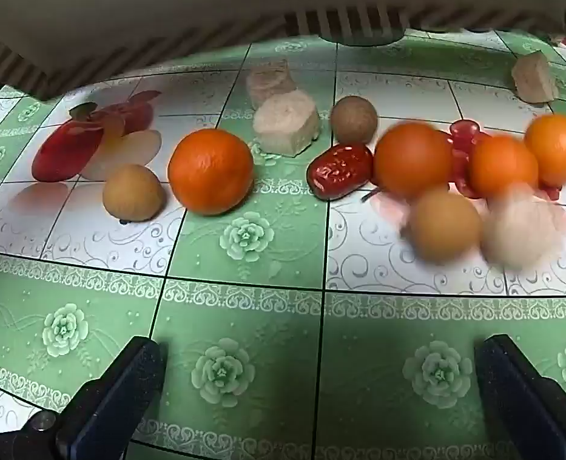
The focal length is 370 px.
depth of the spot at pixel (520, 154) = 12.4 centimetres
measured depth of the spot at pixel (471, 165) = 13.8 centimetres
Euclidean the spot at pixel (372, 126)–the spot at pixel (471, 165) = 4.7 centimetres
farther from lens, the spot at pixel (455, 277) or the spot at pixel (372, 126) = the spot at pixel (372, 126)
